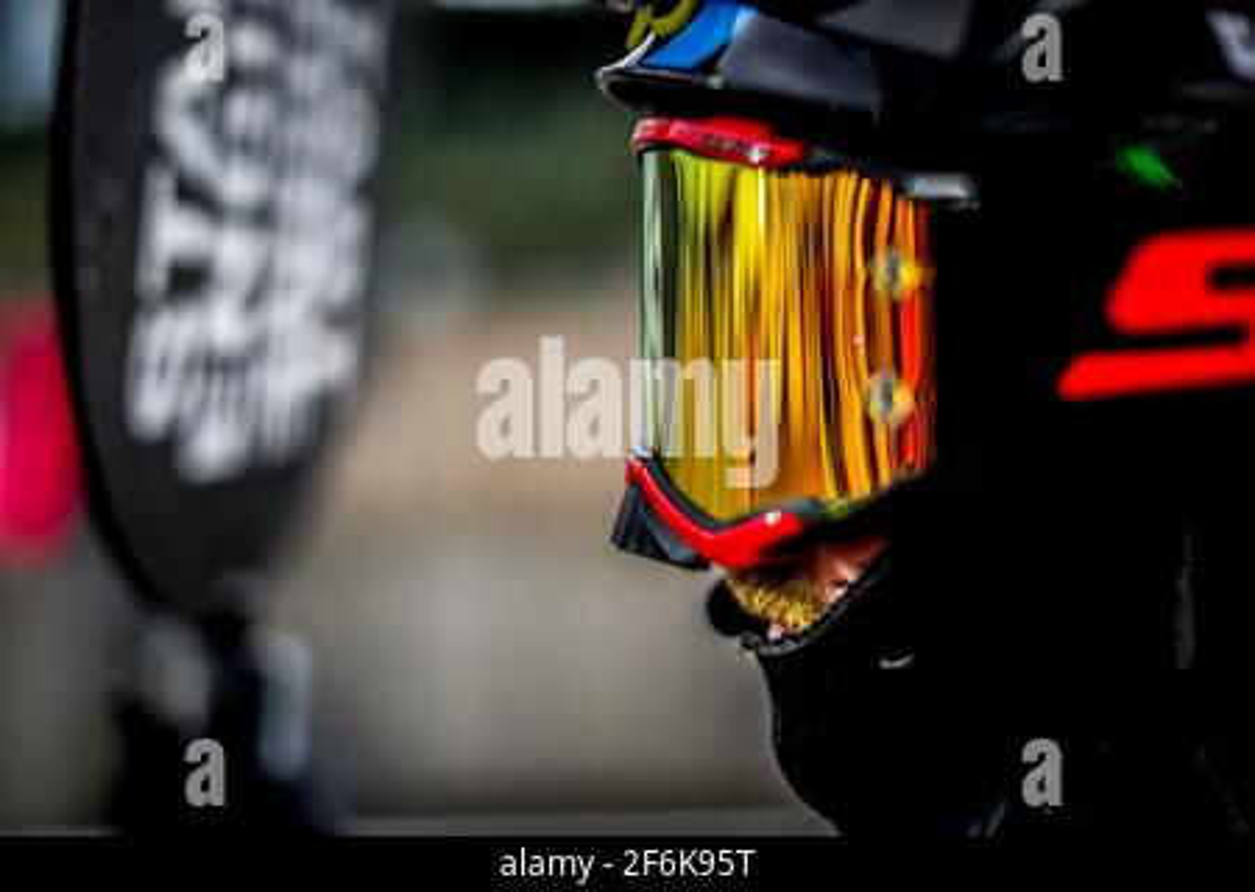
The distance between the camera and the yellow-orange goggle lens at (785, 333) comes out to 83 cm.
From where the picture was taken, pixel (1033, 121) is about 81 cm away.
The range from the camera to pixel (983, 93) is 81 cm.
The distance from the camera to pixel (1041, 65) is 81 cm.
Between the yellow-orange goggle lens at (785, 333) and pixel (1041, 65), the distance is 10 cm.
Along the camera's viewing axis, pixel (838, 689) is 86 cm out.
